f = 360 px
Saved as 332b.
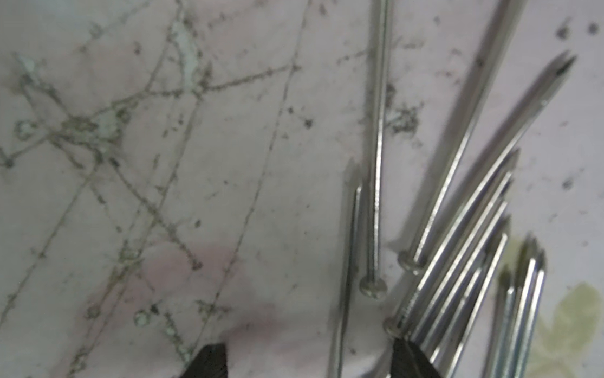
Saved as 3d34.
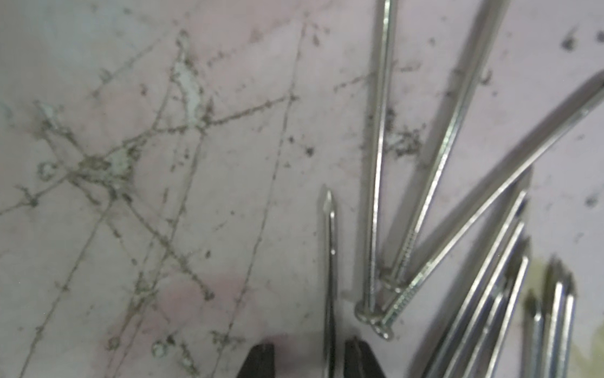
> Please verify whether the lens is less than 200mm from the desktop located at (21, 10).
yes
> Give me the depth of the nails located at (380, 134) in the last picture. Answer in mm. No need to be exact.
roughly 78mm
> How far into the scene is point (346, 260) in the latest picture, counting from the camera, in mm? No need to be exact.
roughly 90mm
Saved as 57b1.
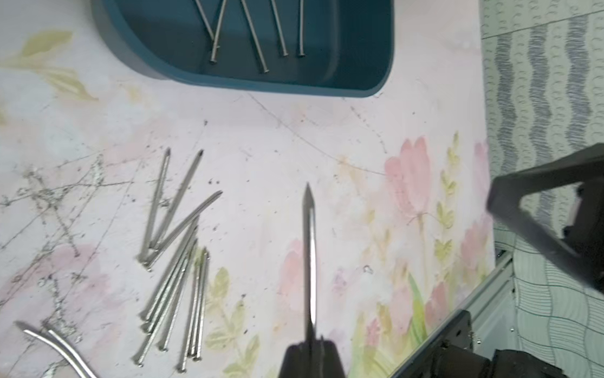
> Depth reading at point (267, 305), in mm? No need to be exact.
roughly 332mm
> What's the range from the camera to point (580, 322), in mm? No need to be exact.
roughly 677mm
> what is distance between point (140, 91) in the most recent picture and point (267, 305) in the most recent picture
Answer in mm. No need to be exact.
roughly 196mm
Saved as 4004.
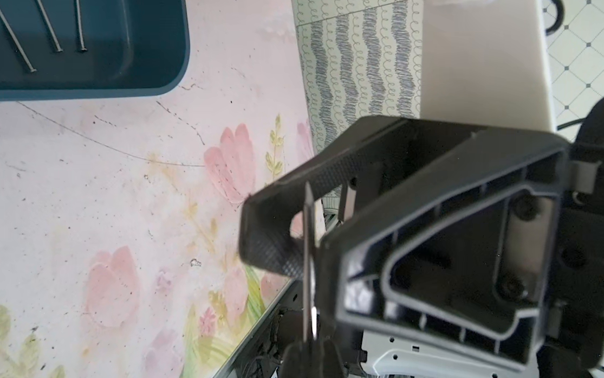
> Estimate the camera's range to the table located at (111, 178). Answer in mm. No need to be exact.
roughly 332mm
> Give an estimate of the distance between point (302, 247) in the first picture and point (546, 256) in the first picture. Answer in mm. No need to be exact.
roughly 65mm
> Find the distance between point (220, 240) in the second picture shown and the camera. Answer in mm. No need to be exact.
roughly 89mm
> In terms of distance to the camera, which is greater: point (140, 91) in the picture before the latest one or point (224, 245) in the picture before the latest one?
point (224, 245) in the picture before the latest one
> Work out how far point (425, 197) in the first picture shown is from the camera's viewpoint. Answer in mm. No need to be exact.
roughly 88mm
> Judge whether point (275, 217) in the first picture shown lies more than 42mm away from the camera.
yes
